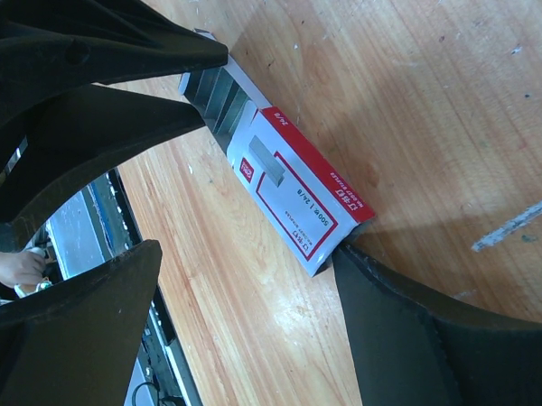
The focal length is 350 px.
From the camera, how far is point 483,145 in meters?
0.103

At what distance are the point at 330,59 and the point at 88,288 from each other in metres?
0.115

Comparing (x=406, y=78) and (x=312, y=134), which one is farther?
(x=312, y=134)

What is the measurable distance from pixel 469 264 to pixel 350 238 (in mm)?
46

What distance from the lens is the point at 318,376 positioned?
182mm

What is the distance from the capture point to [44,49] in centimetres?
10.5

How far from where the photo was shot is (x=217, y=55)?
0.558ft

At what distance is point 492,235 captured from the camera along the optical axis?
106 millimetres

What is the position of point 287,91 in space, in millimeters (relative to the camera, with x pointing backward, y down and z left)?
(-157, -50, -7)

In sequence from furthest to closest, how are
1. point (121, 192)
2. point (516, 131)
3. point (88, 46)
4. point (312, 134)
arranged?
1. point (121, 192)
2. point (312, 134)
3. point (88, 46)
4. point (516, 131)

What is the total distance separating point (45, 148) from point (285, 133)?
10.3 centimetres

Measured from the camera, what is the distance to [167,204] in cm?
27.9

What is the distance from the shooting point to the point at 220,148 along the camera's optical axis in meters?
0.207

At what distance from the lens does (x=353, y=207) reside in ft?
0.440

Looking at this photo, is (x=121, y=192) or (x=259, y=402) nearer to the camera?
(x=259, y=402)

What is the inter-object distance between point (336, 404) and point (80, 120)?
187 millimetres

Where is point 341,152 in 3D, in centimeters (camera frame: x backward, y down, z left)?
(-14.3, -2.0, -2.8)

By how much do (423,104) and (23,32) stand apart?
130 mm

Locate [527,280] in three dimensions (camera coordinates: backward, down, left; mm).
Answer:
(-102, 22, -74)

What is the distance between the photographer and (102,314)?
0.313ft

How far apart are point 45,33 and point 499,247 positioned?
15.5cm

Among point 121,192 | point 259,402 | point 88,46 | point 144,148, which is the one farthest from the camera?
point 121,192

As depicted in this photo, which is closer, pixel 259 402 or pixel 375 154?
pixel 375 154
